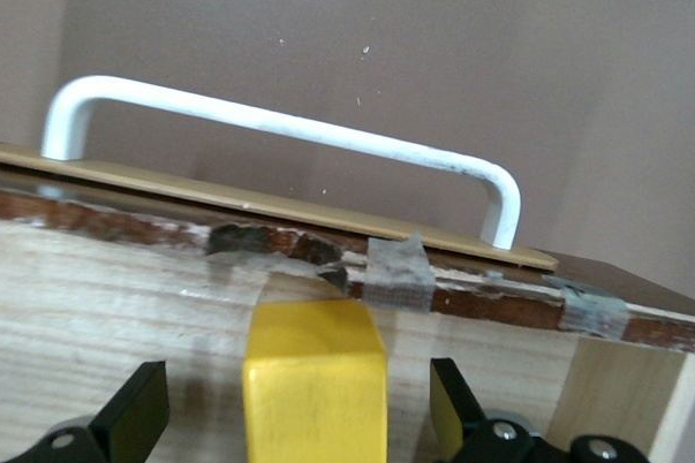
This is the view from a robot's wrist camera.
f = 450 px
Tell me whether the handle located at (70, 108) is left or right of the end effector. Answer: Confirmed: left.
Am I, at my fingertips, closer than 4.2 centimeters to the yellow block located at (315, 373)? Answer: Yep
